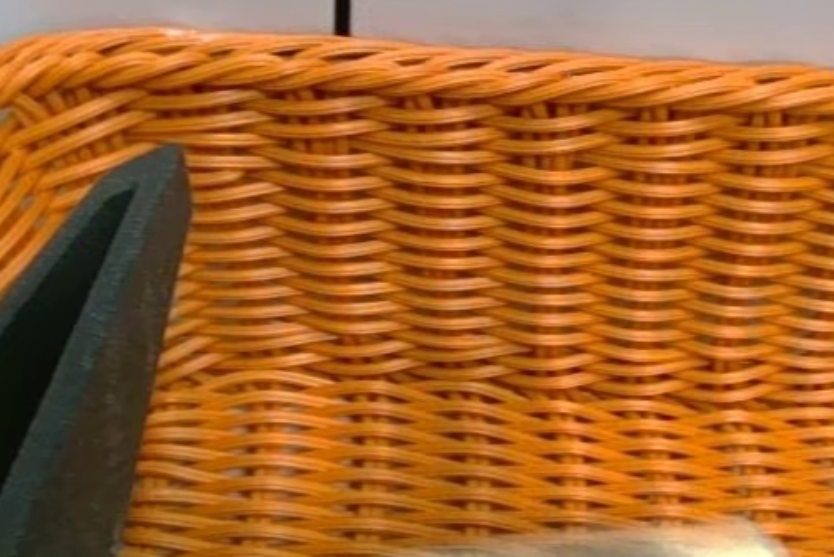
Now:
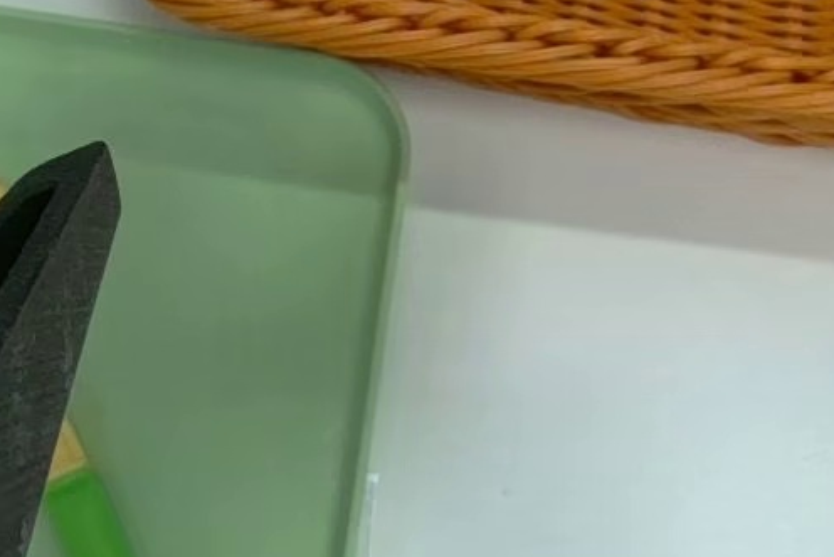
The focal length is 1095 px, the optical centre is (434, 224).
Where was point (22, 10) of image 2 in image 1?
out of view
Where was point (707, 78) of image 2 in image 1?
out of view
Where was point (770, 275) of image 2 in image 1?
out of view
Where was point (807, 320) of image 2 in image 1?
out of view
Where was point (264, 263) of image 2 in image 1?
out of view
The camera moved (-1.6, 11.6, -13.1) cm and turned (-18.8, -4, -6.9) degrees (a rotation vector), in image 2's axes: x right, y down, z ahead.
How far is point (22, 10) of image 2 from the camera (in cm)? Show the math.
In image 1: out of view, so can't triangulate
Estimated depth ~ 35.1 cm
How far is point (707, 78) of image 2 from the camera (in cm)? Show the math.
In image 1: out of view, so can't triangulate
Estimated depth ~ 27.4 cm
